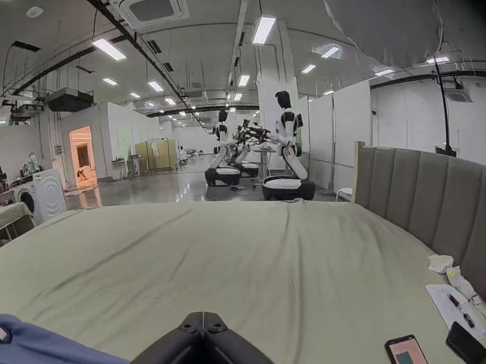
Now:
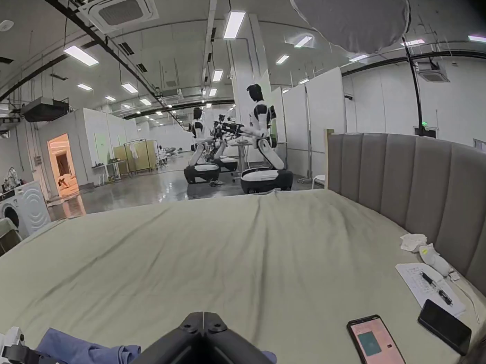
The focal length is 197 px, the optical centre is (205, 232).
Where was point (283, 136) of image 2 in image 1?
[307, 146]
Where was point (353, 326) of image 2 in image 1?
[391, 346]
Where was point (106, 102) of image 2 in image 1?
[130, 99]
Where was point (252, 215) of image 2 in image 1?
[283, 223]
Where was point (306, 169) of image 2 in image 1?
[327, 181]
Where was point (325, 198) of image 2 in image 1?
[353, 212]
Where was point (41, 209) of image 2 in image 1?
[58, 198]
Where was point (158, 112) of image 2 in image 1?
[182, 113]
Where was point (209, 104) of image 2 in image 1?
[233, 108]
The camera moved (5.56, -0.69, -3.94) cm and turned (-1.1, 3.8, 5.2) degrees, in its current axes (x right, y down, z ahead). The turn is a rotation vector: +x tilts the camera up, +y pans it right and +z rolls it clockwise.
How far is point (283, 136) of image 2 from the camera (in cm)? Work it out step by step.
In image 1: (307, 146)
Lens distortion: too large to triangulate
Estimated depth ~ 367.6 cm
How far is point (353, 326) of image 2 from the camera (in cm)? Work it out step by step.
In image 1: (391, 346)
Lens distortion: too large to triangulate
Estimated depth ~ 26.4 cm
